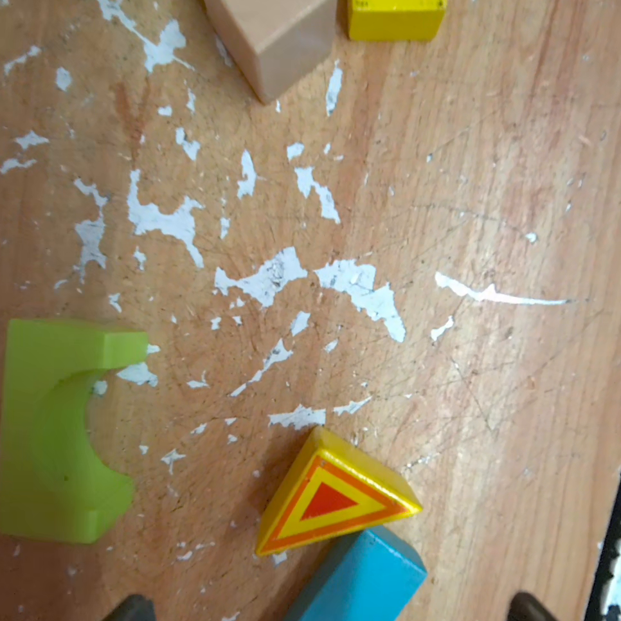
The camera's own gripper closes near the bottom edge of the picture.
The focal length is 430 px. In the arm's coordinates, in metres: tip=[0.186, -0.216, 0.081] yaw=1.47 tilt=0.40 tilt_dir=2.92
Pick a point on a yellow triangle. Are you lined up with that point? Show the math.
Yellow triangle: pixel (335, 498)
Going straight down, the gripper lands at: (321, 535)
Offset right in the picture ≈ 0.004 m
Offset up in the picture ≈ 0.010 m
Picture right, in the arm's axes = (cos(yaw), sin(yaw)) = (cos(1.47), sin(1.47)) = (0.101, 0.995)
Picture up, in the arm's axes = (-sin(yaw), cos(yaw)) = (-0.995, 0.101)
Move = offset right × picture right + offset up × picture up = 0.004 × (0.101, 0.995) + 0.010 × (-0.995, 0.101) = (-0.010, 0.005) m
Goal = tip + move = (0.186, -0.216) + (-0.010, 0.005) = (0.176, -0.211) m
Distance to move = √((-0.010)² + 0.005²) = 0.011 m
Lined up (within 0.02 m)? 0.011 < 0.02, so yes
